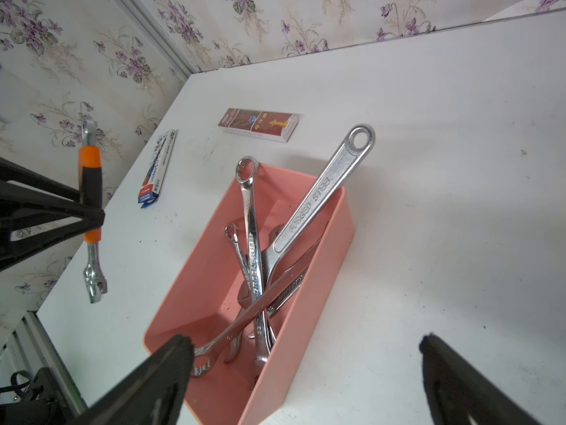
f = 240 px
- In which direction and by how much should the end effector translate sideways to align with the box at (268, 125)?
- Left: 6.1 cm.
- If the hand keeps moving straight where it points, how far until the fingertips are level with the box at (268, 125)?
- 40.7 cm.
- Along the gripper frame's vertical axis, how far is the box at (268, 125) from where the gripper points?
- Up: 2.4 cm.
